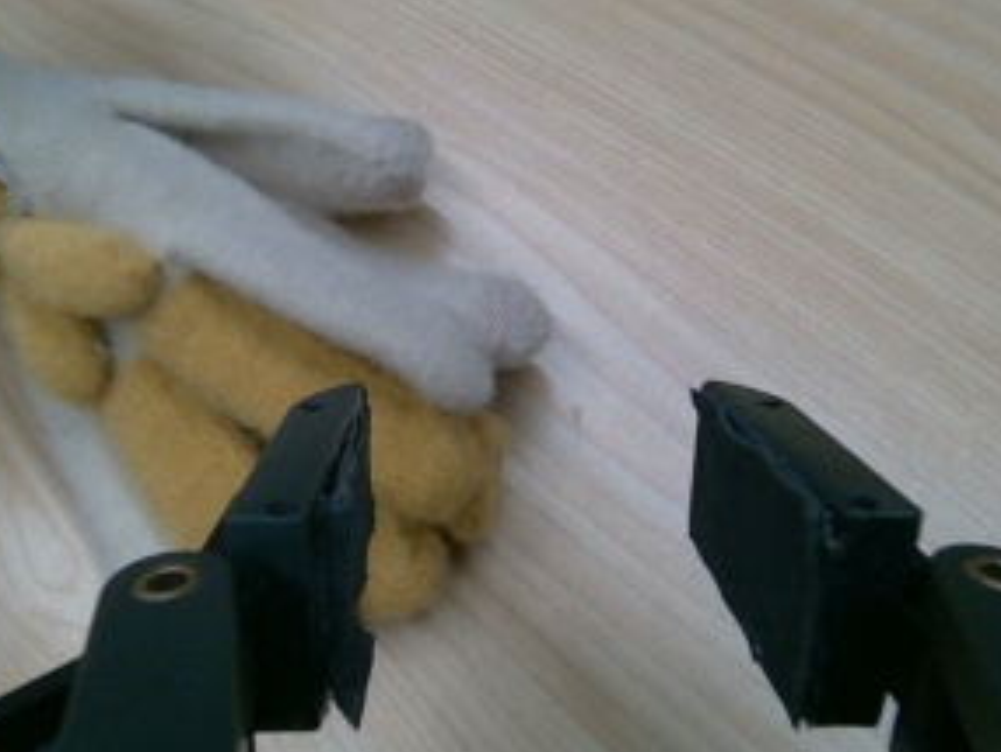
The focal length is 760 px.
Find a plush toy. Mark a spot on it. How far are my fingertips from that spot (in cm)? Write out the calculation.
Where the fingertips would meet: at (527, 446), depth ~ 11.2 cm
Plush toy: at (120, 204), depth ~ 14.5 cm
Forward = object depth - fingertip depth = 14.5 - 11.2 = 3.3 cm
Right of the fingertips ~ -7.5 cm
Down from the fingertips ~ -4.4 cm
Total distance = sqrt(forward**2 + right**2 + down**2) = sqrt(3.3**2 + (-7.5)**2 + (-4.4)**2) = 9.3 cm
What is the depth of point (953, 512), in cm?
15.3
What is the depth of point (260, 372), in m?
0.140
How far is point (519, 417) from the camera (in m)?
0.170
